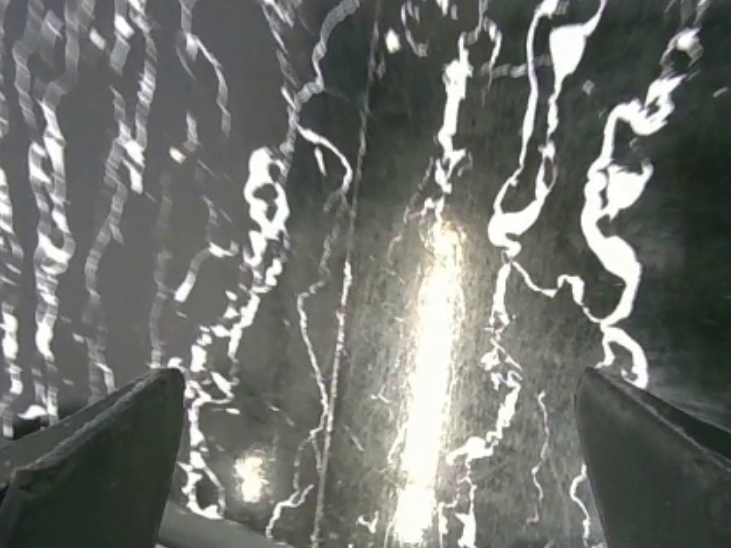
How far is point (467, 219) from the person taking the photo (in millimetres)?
305

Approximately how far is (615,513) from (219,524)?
0.985 feet

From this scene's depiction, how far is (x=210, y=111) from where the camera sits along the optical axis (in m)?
0.367

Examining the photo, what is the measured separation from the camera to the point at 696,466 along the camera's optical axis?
9.1 cm

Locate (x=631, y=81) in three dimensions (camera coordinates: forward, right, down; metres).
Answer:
(0.271, 0.105, -0.076)

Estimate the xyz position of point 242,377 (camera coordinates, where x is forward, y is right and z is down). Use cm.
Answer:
(36.6, -6.5, 5.5)

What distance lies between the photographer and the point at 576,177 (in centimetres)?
28.3

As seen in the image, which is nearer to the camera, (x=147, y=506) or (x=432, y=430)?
(x=147, y=506)

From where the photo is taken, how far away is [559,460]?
290 mm

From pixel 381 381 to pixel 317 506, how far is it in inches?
3.03

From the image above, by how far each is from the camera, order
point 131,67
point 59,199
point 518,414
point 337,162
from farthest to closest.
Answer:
point 59,199, point 131,67, point 337,162, point 518,414

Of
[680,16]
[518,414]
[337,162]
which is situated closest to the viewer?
[680,16]

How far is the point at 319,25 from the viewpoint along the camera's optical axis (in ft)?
1.100

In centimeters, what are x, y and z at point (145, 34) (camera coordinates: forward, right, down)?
(38.6, -12.1, -13.2)

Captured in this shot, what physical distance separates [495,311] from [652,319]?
0.065m

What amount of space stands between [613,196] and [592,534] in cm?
14.2

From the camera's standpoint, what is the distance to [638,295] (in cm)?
27.3

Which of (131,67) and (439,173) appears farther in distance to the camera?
(131,67)

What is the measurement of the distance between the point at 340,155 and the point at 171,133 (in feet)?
0.350

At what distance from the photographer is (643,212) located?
10.67 inches

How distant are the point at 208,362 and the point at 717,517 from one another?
0.319m

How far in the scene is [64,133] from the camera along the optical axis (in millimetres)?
419

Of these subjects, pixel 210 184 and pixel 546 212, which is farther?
pixel 210 184
